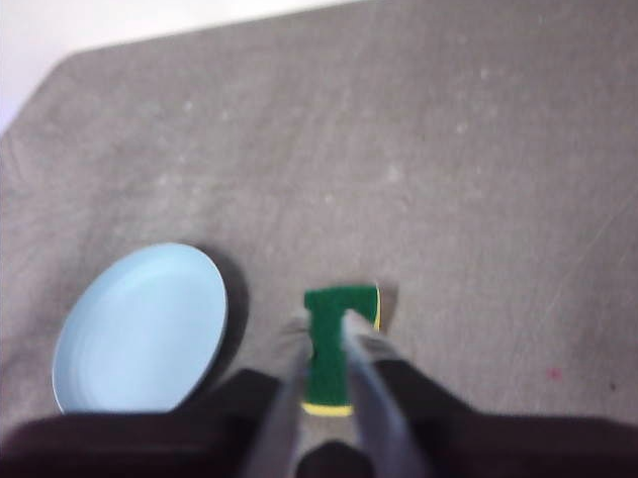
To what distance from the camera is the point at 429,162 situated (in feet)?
1.544

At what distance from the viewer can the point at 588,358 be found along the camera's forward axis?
329mm

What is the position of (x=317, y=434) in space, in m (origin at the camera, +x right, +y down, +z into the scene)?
(-0.001, 0.158, 0.371)

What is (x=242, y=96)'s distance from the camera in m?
0.649

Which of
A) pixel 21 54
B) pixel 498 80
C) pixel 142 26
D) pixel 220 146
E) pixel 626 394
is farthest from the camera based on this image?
pixel 21 54

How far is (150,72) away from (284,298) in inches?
21.11

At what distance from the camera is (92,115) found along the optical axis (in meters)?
0.768

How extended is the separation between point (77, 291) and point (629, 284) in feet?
1.877

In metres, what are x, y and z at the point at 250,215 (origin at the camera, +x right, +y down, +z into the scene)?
(-0.079, -0.027, 0.524)

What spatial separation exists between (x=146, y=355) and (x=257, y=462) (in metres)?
0.431

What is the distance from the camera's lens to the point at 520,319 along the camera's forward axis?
1.181 feet

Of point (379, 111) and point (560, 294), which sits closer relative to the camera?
point (560, 294)

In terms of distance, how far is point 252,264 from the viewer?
19.14 inches

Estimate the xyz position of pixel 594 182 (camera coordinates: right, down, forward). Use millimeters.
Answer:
(240, -50, 395)

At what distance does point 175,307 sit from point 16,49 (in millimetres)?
738

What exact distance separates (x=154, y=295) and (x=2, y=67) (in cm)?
68.9

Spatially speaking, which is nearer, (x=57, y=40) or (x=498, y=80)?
(x=498, y=80)

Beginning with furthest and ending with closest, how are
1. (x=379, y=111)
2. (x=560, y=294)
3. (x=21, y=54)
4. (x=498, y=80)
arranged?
(x=21, y=54) > (x=379, y=111) > (x=498, y=80) > (x=560, y=294)

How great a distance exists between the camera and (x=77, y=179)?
2.246ft

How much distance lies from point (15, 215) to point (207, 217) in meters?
0.353

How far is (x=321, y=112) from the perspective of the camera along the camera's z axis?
57.1 centimetres

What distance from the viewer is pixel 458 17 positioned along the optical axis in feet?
1.872

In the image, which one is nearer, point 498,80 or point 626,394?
point 626,394
